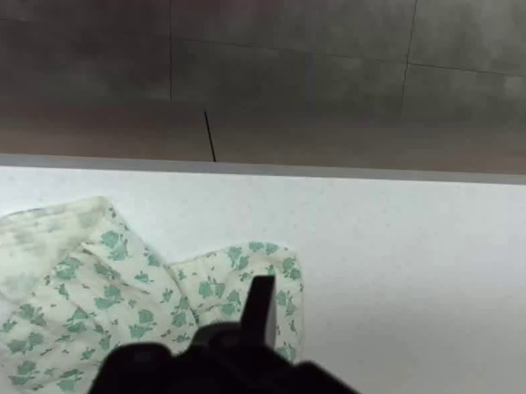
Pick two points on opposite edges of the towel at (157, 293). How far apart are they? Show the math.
Real size: about 25.4 cm
Opposite edges: (0, 325), (299, 265)
Size in the image = sqrt((299 - 0)^2 + (325 - 265)^2) = 305 px
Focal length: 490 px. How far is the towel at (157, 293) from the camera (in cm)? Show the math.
Distance = focal length * real size / size in the image = 490 * 25.4 / 305 = 40.8 cm
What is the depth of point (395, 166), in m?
0.510
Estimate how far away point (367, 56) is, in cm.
127.2
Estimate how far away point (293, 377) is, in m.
0.094
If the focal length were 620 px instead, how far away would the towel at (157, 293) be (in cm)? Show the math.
Distance = focal length * real size / size in the image = 620 * 25.4 / 305 = 51.6 cm
